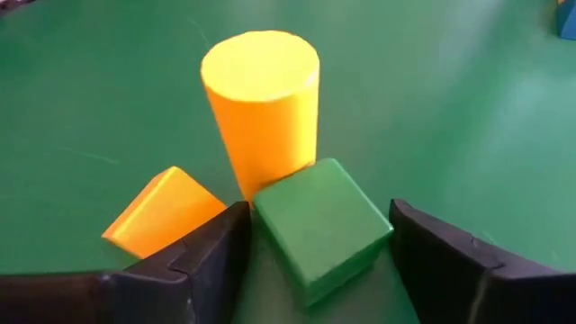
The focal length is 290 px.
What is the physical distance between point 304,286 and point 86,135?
0.426 ft

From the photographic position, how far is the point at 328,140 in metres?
0.133

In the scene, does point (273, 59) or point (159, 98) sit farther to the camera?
point (159, 98)

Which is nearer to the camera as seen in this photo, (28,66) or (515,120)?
(515,120)

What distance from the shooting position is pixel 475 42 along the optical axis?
17.5 cm

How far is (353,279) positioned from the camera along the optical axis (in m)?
0.097

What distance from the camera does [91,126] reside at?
0.467 ft

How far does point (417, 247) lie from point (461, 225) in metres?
0.036

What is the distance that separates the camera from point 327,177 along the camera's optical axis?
86mm

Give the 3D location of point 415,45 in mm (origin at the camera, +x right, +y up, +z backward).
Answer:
(73, 70, -175)

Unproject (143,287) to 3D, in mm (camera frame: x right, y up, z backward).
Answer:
(-22, -19, -43)

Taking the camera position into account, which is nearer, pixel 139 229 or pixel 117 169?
pixel 139 229

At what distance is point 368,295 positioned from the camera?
94mm

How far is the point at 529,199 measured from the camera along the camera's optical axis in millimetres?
112

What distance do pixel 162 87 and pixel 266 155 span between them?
0.112m

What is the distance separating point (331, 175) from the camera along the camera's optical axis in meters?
0.086

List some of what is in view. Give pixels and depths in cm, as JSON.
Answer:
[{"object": "green cube", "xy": [319, 229], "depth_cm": 7.7}, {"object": "yellow wedge", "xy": [161, 211], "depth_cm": 9.2}, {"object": "yellow cylinder", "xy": [263, 109], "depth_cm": 6.2}]

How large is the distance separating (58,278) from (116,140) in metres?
0.117
